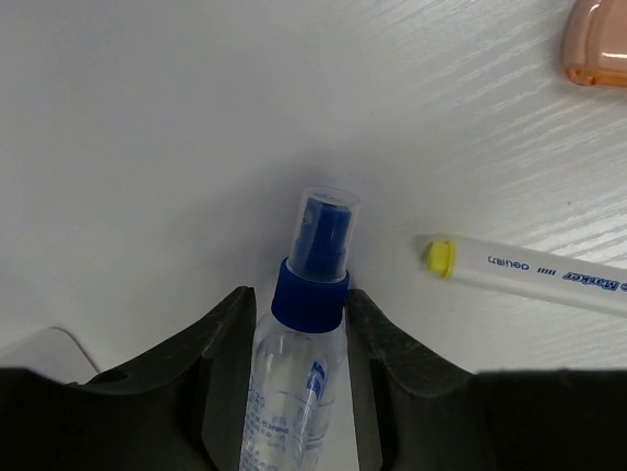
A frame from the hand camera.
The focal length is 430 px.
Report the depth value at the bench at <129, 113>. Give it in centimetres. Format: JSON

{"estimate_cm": 14.3}

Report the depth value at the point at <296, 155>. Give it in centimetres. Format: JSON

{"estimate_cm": 13.6}

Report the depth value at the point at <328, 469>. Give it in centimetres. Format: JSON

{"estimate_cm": 17.6}

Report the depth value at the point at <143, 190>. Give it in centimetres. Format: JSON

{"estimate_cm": 15.1}

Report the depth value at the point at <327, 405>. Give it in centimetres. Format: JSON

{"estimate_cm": 14.7}

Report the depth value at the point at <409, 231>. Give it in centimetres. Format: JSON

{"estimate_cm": 13.6}

